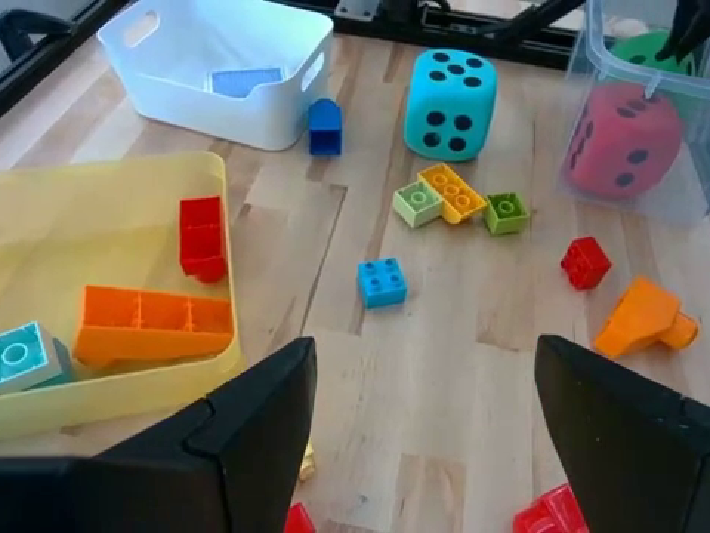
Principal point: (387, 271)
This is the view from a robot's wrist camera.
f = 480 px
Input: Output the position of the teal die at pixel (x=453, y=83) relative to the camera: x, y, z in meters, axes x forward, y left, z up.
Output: (0.440, -0.061, 0.172)
